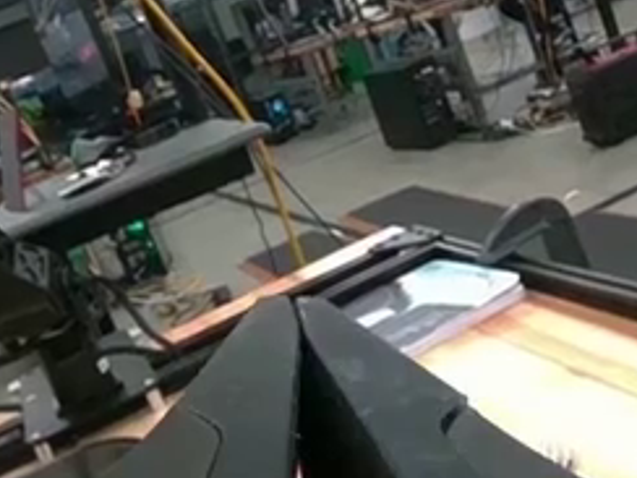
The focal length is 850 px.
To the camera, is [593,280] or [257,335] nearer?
[257,335]

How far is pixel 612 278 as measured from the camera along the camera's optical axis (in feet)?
2.154

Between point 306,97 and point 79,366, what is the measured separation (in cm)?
514.0

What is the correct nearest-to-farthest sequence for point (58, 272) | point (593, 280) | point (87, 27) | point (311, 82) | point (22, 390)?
1. point (593, 280)
2. point (58, 272)
3. point (22, 390)
4. point (87, 27)
5. point (311, 82)

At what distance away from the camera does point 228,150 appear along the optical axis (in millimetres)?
1208

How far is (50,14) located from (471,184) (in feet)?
9.863

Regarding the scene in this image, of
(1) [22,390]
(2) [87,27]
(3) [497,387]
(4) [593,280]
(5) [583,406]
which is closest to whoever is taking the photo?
(5) [583,406]

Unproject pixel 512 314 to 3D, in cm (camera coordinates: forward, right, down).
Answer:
(68.6, 14.8, 5.8)

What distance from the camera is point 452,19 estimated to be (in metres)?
4.847

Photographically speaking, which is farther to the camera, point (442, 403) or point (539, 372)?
point (539, 372)

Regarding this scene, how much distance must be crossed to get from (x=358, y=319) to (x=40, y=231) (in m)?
0.554

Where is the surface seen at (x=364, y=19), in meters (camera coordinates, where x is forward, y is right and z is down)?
(5.208, 0.268, -1.356)

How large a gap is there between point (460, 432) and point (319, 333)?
0.082 feet

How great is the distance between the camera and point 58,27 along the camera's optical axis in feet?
3.960

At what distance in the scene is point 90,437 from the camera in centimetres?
72.9

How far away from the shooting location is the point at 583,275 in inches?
26.81

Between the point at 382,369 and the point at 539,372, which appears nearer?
the point at 382,369

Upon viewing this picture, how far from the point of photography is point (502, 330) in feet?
2.188

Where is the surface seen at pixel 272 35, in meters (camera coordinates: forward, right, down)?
(5.485, -0.311, -1.339)

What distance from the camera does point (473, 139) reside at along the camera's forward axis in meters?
4.815

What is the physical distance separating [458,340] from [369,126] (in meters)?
5.283

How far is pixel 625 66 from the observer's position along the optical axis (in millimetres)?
3720

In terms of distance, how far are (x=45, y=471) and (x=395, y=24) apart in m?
4.743
